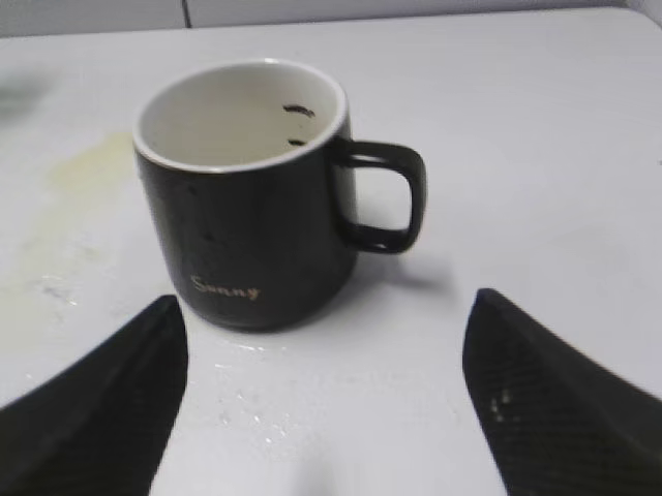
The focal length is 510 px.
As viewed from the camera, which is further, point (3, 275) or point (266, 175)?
point (3, 275)

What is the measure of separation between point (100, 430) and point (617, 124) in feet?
1.103

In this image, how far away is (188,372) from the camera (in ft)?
0.672

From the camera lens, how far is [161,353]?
4.10 inches

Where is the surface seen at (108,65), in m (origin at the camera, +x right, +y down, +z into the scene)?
(-0.178, -0.130, 0.405)

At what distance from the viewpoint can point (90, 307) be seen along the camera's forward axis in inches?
9.05

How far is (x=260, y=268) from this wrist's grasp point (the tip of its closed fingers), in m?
0.072

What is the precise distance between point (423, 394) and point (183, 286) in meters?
0.105

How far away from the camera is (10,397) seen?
0.655 ft

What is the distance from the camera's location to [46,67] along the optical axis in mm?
406

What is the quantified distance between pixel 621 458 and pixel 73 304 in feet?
0.746

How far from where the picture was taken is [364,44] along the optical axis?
0.415m

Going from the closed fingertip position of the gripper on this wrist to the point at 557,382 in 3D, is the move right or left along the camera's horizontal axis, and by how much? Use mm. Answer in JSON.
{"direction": "right", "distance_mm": 37}

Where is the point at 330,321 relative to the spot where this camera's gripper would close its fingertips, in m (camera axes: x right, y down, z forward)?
(0.000, 0.015, 0.099)

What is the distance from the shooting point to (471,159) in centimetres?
30.0

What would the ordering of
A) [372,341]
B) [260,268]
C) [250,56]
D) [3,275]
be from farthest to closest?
[250,56], [3,275], [372,341], [260,268]

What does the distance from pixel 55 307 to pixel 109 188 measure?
0.085m

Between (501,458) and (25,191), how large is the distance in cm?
29.1

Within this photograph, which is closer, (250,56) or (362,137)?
(362,137)

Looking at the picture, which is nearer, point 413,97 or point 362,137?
point 362,137

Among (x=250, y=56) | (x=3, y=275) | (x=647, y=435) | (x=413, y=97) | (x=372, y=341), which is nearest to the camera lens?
(x=647, y=435)

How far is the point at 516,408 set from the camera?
0.095 m

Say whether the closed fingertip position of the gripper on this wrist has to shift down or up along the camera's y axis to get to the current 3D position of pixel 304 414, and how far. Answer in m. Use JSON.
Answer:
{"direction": "down", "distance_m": 0.044}

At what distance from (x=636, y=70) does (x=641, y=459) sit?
1.247 feet

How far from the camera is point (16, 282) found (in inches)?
9.54

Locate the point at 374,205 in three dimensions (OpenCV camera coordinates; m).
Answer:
(0.023, -0.013, 0.275)

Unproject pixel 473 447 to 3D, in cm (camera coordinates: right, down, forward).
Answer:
(4.9, 7.7, 18.1)
